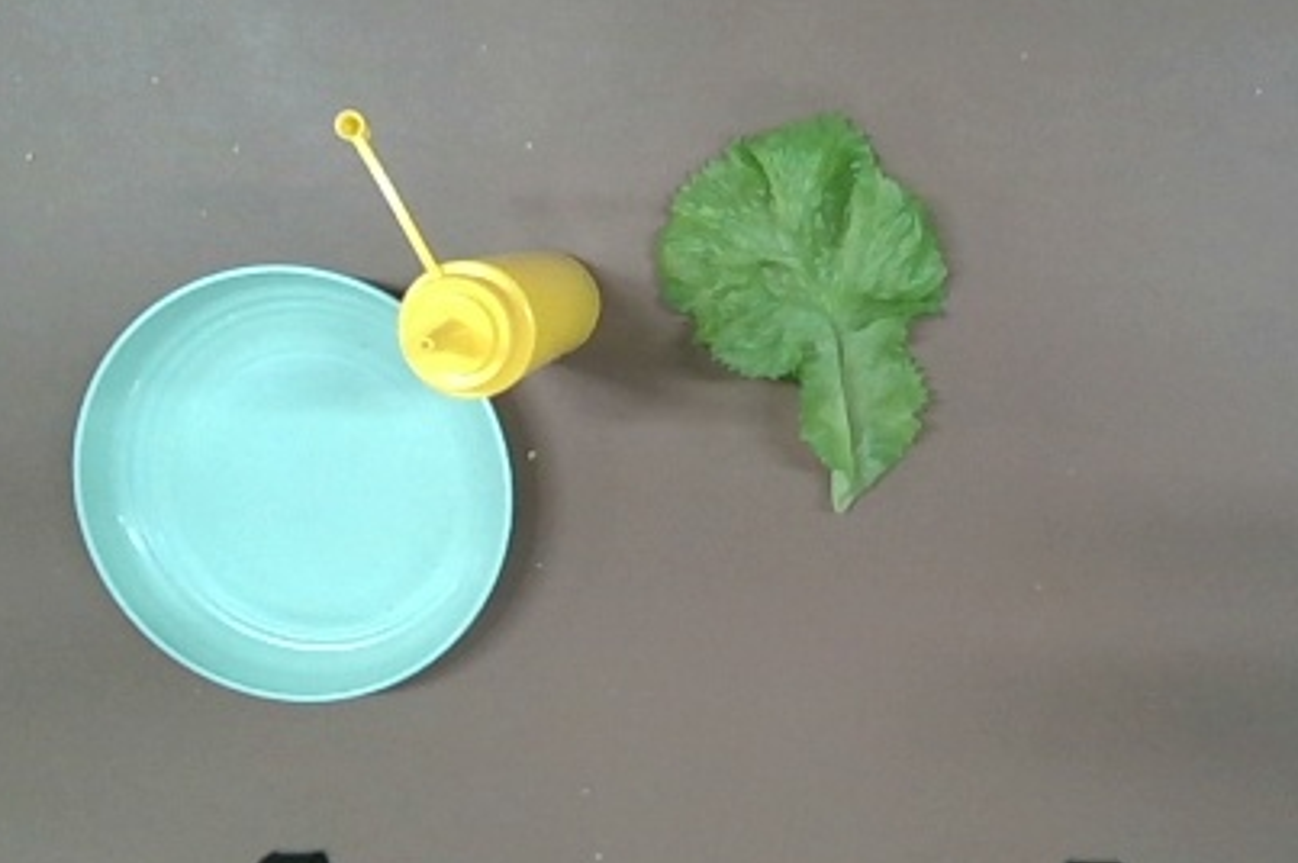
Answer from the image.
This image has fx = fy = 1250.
[request] Can you tell how far the green lettuce leaf is from the camera in cm? A rough figure will do. Write numbers in words.
[reply] fifty-four centimetres
[request] I'm wondering whether the green lettuce leaf is less wide than 8 centimetres. Reply YES or NO.
[reply] NO
